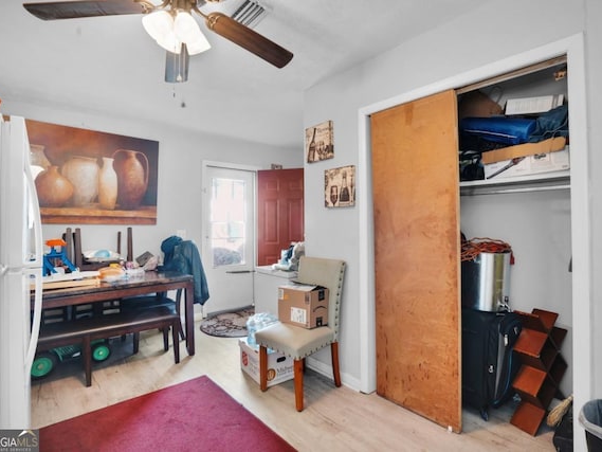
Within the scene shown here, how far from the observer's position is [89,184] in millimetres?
3329

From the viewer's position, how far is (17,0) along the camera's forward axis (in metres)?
1.71

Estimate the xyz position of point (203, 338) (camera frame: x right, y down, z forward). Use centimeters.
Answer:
(-107, 124, 347)

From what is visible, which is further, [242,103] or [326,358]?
[242,103]

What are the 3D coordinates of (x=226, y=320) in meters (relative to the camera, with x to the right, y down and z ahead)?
(-0.96, 1.23, 4.09)

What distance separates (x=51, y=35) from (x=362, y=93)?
2.07 metres

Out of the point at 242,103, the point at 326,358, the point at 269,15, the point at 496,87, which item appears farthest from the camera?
the point at 242,103

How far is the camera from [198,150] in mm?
4180

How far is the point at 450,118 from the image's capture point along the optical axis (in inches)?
71.3

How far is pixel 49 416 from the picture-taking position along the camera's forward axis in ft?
6.77

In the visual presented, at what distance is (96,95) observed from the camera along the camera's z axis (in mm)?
2954

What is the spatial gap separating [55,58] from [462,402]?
3.72 meters

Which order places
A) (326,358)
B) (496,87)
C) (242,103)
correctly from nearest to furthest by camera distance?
(496,87) < (326,358) < (242,103)

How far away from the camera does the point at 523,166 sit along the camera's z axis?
1729 millimetres

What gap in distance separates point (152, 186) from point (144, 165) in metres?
0.26

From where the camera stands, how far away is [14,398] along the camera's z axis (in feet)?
3.92

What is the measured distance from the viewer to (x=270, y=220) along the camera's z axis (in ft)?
15.0

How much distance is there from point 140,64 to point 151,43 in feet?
1.14

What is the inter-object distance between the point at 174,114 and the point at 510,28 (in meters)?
3.15

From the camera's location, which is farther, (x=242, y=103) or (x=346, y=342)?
(x=242, y=103)

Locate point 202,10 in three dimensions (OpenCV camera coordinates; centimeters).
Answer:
(-54, -120, 175)

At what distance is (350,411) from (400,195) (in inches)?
58.1

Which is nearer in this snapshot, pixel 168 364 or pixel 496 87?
pixel 496 87
